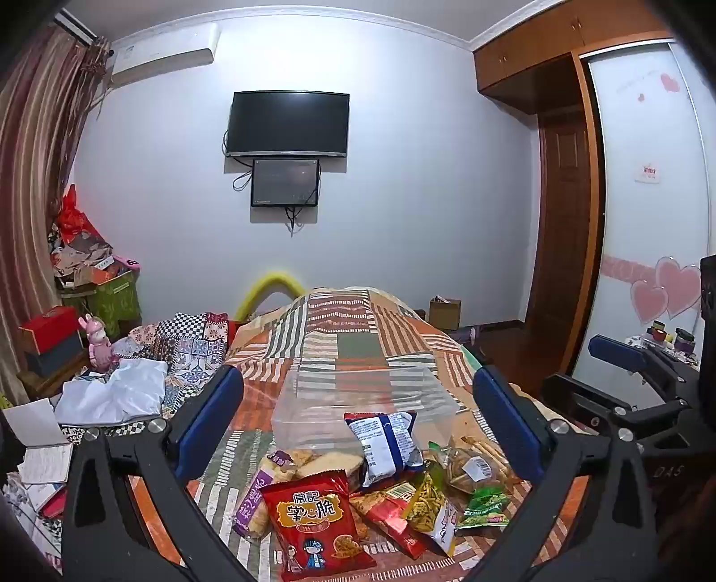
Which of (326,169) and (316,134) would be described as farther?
(326,169)

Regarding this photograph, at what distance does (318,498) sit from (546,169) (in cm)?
262.6

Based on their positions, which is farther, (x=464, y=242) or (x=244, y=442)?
(x=464, y=242)

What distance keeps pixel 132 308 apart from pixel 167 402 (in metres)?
1.168

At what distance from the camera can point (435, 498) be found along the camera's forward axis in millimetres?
203

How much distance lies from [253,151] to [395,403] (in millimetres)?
1510

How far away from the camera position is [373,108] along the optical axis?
5.017 feet

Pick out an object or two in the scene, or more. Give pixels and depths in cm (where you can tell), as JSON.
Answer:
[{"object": "patchwork quilt", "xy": [358, 331], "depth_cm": 73.5}, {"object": "clear plastic bin", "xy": [313, 403]}, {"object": "blue-and-white packet", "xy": [389, 443], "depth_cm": 27.9}]

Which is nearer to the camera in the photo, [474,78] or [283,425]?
[283,425]

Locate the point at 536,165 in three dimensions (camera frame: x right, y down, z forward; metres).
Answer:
(1.604, -1.113, 1.917)

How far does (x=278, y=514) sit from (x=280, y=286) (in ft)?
5.139

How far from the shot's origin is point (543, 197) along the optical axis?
191.2 centimetres

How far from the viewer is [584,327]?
1.078 m

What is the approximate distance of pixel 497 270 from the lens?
82.75 inches

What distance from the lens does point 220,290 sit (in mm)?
1599

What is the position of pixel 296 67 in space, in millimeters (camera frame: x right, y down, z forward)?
(-406, -1440, 1326)

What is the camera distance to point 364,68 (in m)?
1.429

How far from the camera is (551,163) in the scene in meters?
1.739
